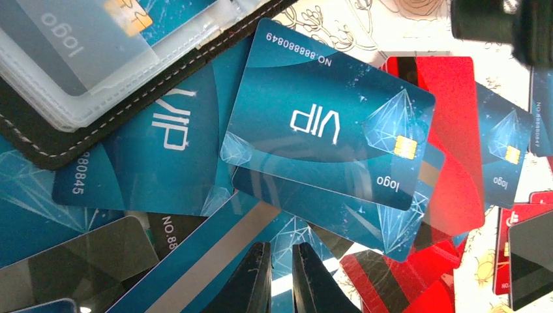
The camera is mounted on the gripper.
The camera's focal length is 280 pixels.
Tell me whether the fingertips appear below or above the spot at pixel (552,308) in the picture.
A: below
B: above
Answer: B: above
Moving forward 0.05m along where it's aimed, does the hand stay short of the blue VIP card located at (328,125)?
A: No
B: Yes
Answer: A: No
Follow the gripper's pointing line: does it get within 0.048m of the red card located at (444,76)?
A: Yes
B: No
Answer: B: No
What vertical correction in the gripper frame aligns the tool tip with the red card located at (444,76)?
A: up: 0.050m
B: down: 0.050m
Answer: A: up: 0.050m
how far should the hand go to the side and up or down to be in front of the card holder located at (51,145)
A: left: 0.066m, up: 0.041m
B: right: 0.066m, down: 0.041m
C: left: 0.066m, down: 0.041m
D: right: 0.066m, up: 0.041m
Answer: A: left: 0.066m, up: 0.041m
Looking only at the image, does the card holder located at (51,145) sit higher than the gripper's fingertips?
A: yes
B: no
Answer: A: yes
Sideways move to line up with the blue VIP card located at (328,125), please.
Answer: Right: 0.017m.
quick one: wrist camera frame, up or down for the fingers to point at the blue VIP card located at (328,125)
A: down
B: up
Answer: B: up
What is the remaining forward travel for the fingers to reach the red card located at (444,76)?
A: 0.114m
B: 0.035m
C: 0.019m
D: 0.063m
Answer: D: 0.063m
